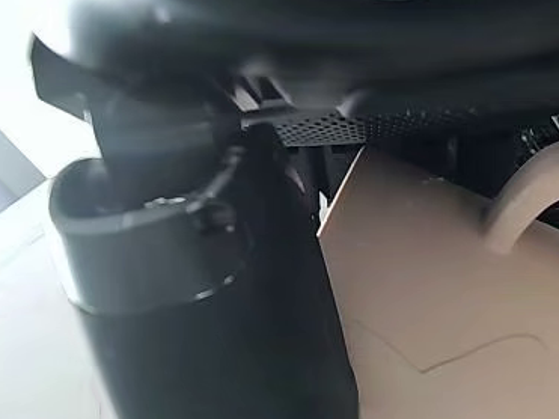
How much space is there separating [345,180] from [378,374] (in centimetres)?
3.8

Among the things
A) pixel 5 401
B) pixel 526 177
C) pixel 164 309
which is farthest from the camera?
pixel 5 401

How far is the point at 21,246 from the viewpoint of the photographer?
2.475 feet

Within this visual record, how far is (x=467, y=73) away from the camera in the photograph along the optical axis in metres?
0.051

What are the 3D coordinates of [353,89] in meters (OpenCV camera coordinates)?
(0.009, -0.014, 0.055)

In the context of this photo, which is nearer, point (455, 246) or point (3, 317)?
point (455, 246)

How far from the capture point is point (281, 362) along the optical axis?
0.207 feet

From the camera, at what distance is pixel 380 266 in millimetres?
84

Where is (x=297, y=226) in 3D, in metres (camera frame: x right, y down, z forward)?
(0.003, 0.003, 0.065)

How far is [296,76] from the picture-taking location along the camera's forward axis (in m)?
0.054

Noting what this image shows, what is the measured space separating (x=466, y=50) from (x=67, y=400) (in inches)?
32.42

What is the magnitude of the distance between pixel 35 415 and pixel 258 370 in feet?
2.641

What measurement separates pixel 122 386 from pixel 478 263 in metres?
0.064

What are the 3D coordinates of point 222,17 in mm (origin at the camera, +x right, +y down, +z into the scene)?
(-5, -19, 50)

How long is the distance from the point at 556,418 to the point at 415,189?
5.2 centimetres

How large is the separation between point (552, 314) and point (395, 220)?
1.38 inches

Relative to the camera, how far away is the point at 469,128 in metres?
0.086

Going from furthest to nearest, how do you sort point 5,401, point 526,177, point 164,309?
point 5,401, point 526,177, point 164,309

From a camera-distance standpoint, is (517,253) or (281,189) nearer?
(281,189)

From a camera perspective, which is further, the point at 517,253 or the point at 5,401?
the point at 5,401

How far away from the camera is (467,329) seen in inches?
3.15

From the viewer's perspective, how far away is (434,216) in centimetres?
8.6

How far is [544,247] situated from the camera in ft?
0.272
